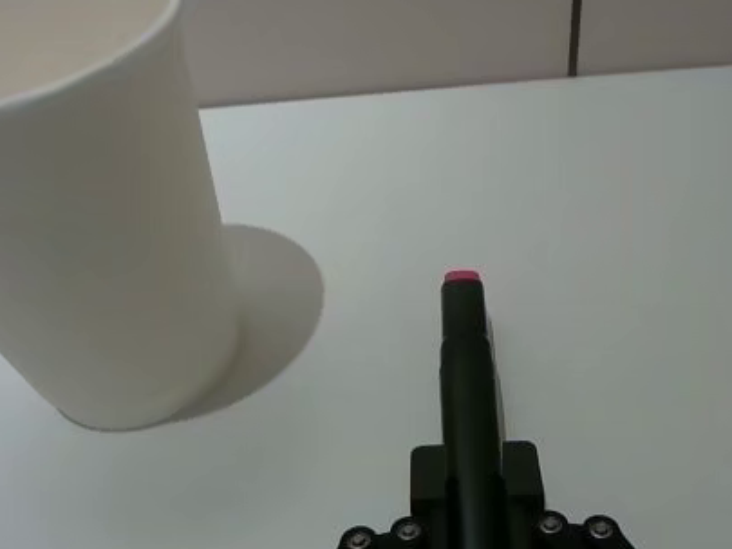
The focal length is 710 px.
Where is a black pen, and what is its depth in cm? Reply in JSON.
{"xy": [463, 362], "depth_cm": 17.9}
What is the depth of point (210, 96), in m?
0.360
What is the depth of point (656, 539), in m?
0.183
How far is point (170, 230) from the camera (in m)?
0.183
